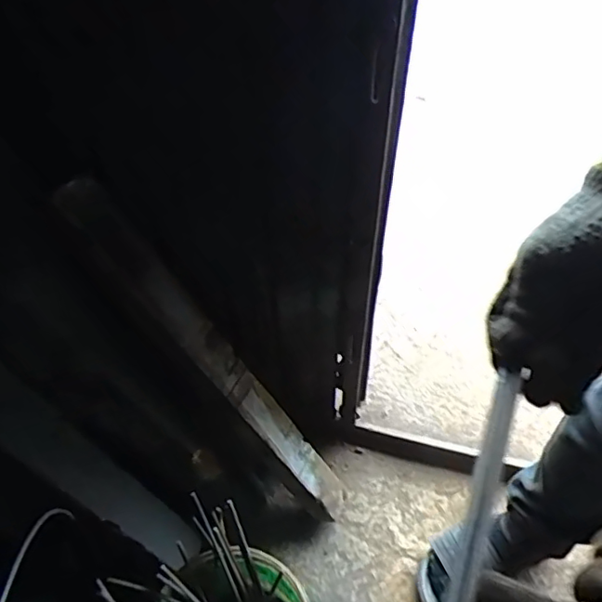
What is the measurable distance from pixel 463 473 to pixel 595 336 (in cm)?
63.2

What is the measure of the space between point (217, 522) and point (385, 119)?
1.647ft

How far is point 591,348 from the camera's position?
13.63 inches

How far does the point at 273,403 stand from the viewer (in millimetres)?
773

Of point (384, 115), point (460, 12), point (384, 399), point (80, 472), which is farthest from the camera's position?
point (384, 399)

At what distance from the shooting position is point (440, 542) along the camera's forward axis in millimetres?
818

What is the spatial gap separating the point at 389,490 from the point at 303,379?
0.757 feet

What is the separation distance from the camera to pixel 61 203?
1.903 feet

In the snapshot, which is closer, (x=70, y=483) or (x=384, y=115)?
(x=384, y=115)

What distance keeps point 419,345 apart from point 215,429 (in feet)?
1.47

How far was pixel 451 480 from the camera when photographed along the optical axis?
90.7 centimetres

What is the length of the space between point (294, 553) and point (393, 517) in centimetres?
16.3

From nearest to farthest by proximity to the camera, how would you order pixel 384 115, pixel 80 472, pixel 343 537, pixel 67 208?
1. pixel 384 115
2. pixel 67 208
3. pixel 80 472
4. pixel 343 537

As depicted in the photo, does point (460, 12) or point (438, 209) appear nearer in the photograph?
point (460, 12)

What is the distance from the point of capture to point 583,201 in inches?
13.12

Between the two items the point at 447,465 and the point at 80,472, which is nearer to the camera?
the point at 80,472

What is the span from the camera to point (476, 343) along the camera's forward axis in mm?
1105

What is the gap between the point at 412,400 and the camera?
1014 mm

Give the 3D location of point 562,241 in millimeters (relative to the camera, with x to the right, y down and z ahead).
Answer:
(150, -34, 324)

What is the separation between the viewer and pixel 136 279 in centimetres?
64.9

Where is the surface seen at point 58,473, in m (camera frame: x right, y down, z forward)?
(-0.270, 0.192, 0.629)

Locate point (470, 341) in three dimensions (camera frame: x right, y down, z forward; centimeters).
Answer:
(33.3, 7.9, 110.6)

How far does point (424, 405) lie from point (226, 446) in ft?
1.19
